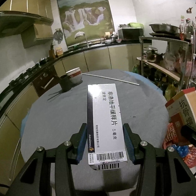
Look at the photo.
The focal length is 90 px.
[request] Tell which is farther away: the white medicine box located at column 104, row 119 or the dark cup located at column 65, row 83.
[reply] the dark cup
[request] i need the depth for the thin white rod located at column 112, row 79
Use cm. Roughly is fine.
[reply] Its depth is about 65 cm.
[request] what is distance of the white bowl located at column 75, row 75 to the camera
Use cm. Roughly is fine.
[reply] 63 cm.
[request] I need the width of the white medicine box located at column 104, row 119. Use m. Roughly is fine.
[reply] I'd say 0.04 m.
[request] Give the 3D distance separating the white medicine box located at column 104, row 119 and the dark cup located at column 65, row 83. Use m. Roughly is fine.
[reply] About 0.58 m.
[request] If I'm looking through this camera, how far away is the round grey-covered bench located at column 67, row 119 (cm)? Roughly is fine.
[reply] Around 41 cm.
